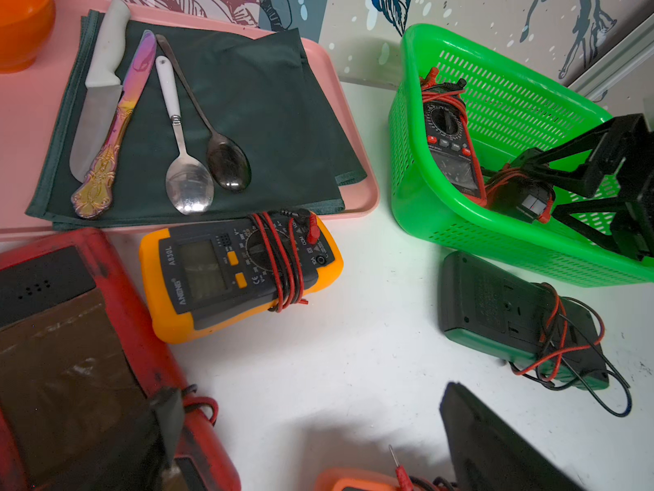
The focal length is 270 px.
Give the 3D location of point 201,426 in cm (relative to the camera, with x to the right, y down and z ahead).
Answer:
(-7.0, 9.4, 15.0)

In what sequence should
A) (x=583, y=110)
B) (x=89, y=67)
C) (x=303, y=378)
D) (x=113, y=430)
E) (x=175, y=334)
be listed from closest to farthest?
(x=113, y=430)
(x=175, y=334)
(x=303, y=378)
(x=89, y=67)
(x=583, y=110)

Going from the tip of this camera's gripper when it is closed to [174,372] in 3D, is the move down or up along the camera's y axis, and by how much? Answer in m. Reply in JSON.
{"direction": "down", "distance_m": 0.021}

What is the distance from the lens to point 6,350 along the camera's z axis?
130 mm

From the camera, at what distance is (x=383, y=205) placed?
321 millimetres

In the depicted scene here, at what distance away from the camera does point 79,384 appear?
5.36 inches

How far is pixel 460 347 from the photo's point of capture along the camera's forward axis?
279mm

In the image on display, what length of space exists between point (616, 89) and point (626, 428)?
570 millimetres

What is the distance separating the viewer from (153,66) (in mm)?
275

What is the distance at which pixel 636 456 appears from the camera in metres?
0.300

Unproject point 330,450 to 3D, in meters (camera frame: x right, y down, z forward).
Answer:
(0.002, 0.139, 0.201)

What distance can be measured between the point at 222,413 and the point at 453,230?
0.802 ft

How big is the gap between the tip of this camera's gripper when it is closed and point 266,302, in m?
0.101

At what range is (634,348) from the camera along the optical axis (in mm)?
372

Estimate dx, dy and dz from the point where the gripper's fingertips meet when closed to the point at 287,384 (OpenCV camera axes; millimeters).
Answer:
(-26, 50, 112)

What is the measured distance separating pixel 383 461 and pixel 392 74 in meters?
0.496

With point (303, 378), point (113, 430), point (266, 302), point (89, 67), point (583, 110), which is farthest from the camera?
point (583, 110)

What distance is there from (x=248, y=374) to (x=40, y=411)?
0.363 feet

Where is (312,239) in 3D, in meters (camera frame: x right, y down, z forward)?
(-0.012, -0.004, 0.216)

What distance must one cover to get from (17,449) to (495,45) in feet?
2.292

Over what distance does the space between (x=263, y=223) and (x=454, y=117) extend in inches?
10.37

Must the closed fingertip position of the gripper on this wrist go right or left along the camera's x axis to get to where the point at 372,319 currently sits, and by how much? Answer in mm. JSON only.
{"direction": "right", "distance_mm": 46}

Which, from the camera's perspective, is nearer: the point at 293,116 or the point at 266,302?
the point at 266,302

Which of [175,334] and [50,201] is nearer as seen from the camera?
[175,334]

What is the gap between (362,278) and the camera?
271 mm

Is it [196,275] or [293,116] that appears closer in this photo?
[196,275]

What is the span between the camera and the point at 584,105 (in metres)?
0.405
